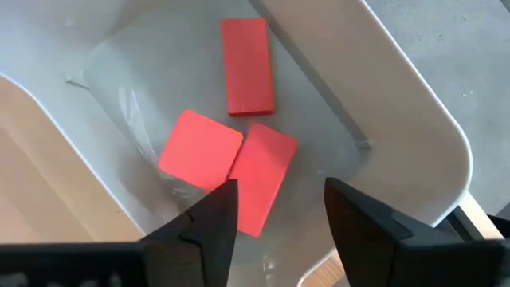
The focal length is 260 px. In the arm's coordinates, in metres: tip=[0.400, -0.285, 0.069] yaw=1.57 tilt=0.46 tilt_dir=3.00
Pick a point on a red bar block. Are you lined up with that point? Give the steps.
Red bar block: at (269, 147)
Where the gripper would land: (273, 183)
Gap right in the image ≈ -0.002 m
Gap up in the image ≈ 0.021 m
Image right, in the arm's axes = (cos(yaw), sin(yaw)) = (cos(1.57), sin(1.57)) = (0.001, 1.000)
Image up, in the arm's axes = (-sin(yaw), cos(yaw)) = (-1.000, 0.001)
Move = gap right × image right + gap up × image up = -0.002 × (0.001, 1.000) + 0.021 × (-1.000, 0.001) = (-0.021, -0.002) m
Goal = tip + move = (0.400, -0.285) + (-0.021, -0.002) = (0.379, -0.287) m
Length of the move = √((-0.021)² + (-0.002)²) = 0.021 m
Lined up (within 0.02 m)? 0.021 ≥ 0.02, so no
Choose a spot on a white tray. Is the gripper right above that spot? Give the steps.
White tray: at (356, 100)
Where the gripper would land: (273, 183)
Gap right in the image ≈ 0.050 m
Gap up in the image ≈ 0.050 m
Image right, in the arm's axes = (cos(yaw), sin(yaw)) = (cos(1.57), sin(1.57)) = (0.001, 1.000)
Image up, in the arm's axes = (-sin(yaw), cos(yaw)) = (-1.000, 0.001)
Move = gap right × image right + gap up × image up = 0.050 × (0.001, 1.000) + 0.050 × (-1.000, 0.001) = (-0.050, 0.050) m
Goal = tip + move = (0.400, -0.285) + (-0.050, 0.050) = (0.350, -0.235) m
Length of the move = √((-0.050)² + 0.050²) = 0.071 m
Lined up (within 0.02 m)? 0.071 ≥ 0.02, so no
